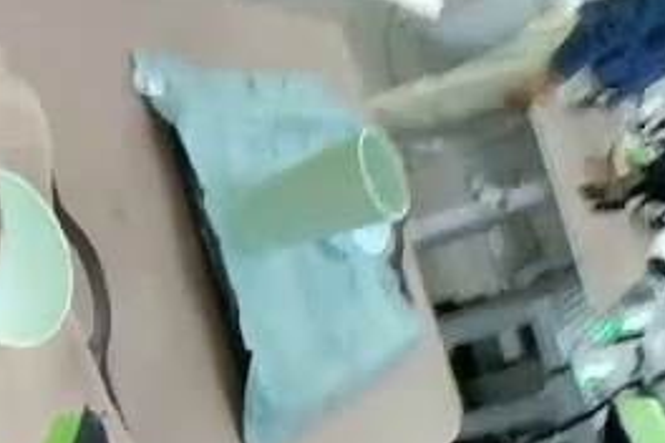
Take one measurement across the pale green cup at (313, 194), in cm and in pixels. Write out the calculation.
Real size ≈ 7.1 cm
Opposite edges: (300, 163), (331, 235)
Apparent size = √((331 - 300)² + (235 - 163)²) = 78 px
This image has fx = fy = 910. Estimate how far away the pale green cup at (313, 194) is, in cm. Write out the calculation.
Depth = focal length × real size / apparent size = 910 × 7.1 / 78 = 82.8 cm
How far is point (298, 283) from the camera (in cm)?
93.6
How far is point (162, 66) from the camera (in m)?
0.837
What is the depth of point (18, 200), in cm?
54.8
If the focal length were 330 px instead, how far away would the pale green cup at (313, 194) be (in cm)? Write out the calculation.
Depth = focal length × real size / apparent size = 330 × 7.1 / 78 = 30.0 cm
